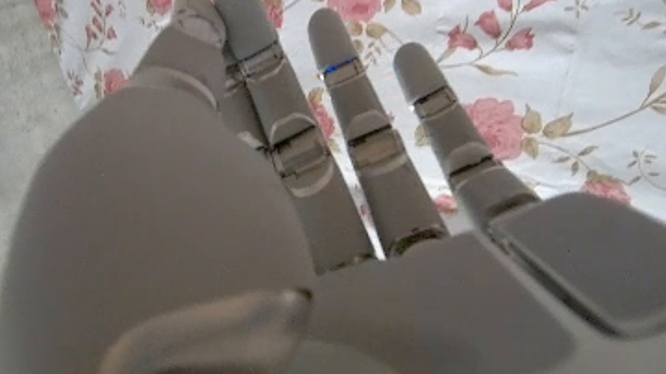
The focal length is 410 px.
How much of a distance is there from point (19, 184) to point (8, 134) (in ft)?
0.360

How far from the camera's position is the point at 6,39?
0.717 metres

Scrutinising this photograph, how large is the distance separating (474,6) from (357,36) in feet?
0.406

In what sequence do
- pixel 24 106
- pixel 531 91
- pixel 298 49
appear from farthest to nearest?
pixel 24 106, pixel 298 49, pixel 531 91

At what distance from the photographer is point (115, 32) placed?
2.027 ft

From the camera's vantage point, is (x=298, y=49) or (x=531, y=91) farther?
(x=298, y=49)

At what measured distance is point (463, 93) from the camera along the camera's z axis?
48.6cm

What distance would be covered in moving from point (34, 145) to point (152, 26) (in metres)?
0.486

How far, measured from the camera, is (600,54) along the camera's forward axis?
43.1 cm

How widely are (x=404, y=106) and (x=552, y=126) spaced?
14.8 cm

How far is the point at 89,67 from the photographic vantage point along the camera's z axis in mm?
683

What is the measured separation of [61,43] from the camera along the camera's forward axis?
0.677m

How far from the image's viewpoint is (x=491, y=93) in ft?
1.563

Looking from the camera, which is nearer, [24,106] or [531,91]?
[531,91]

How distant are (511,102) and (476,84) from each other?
0.127ft

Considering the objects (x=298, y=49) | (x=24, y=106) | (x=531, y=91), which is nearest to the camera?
(x=531, y=91)

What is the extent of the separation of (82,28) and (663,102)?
2.571 feet

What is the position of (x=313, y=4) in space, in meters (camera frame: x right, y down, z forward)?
(-0.026, -0.204, 0.491)

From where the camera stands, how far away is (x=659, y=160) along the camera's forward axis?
45.6 cm

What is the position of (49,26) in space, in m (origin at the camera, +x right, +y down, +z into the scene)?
(-0.529, -0.274, 0.668)

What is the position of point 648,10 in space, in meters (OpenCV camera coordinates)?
(0.266, -0.143, 0.405)

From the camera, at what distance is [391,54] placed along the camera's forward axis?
0.492 metres
